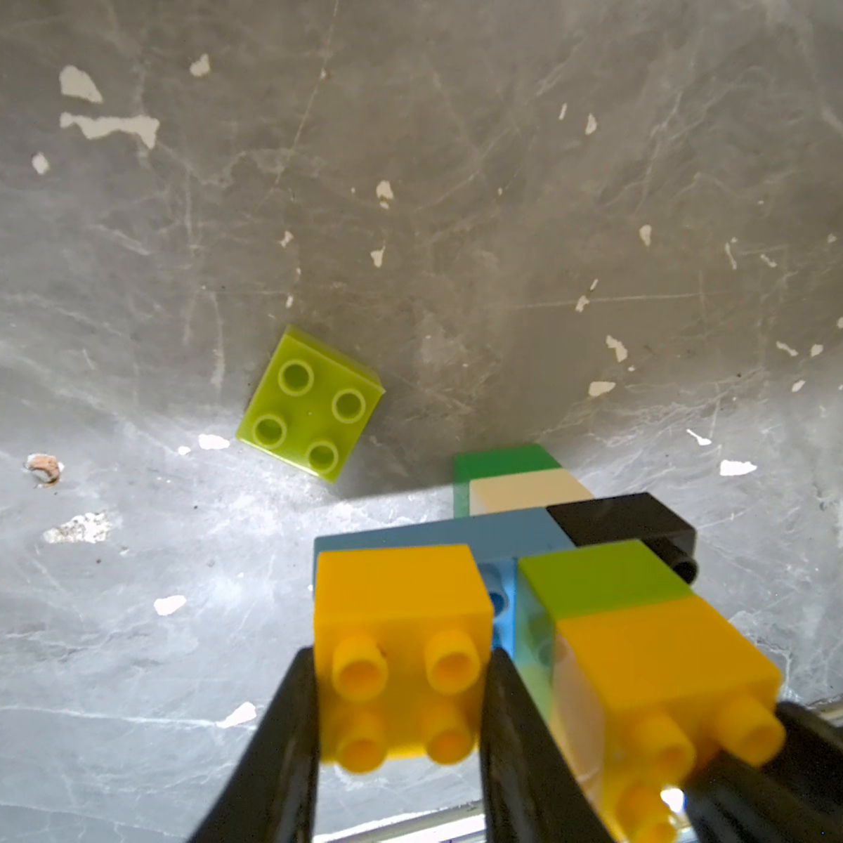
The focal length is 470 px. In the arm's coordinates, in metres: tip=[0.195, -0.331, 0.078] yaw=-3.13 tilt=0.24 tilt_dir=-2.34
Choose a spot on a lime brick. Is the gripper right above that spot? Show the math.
Lime brick: at (319, 393)
Spot straight below the gripper: (391, 679)
Error right in the picture ≈ -0.011 m
Error up in the picture ≈ 0.042 m
Picture right, in the arm's axes = (cos(yaw), sin(yaw)) = (cos(-3.13), sin(-3.13)) = (-1.000, -0.012)
Picture up, in the arm's axes = (-sin(yaw), cos(yaw)) = (0.012, -1.000)
Move = error right × picture right + error up × picture up = -0.011 × (-1.000, -0.012) + 0.042 × (0.012, -1.000) = (0.012, -0.042) m
Goal = tip + move = (0.195, -0.331) + (0.012, -0.042) = (0.207, -0.373) m
Distance to move = √(0.012² + (-0.042)²) = 0.044 m
Lined up (within 0.02 m)? 0.044 ≥ 0.02, so no
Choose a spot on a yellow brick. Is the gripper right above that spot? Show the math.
Yellow brick: at (404, 612)
Spot straight below the gripper: (391, 679)
Error right in the picture ≈ 0.001 m
Error up in the picture ≈ 0.019 m
Picture right, in the arm's axes = (cos(yaw), sin(yaw)) = (cos(-3.13), sin(-3.13)) = (-1.000, -0.012)
Picture up, in the arm's axes = (-sin(yaw), cos(yaw)) = (0.012, -1.000)
Move = error right × picture right + error up × picture up = 0.001 × (-1.000, -0.012) + 0.019 × (0.012, -1.000) = (-0.001, -0.019) m
Goal = tip + move = (0.195, -0.331) + (-0.001, -0.019) = (0.194, -0.350) m
Distance to move = √((-0.001)² + (-0.019)²) = 0.019 m
Lined up (within 0.02 m)? 0.019 < 0.02, so yes
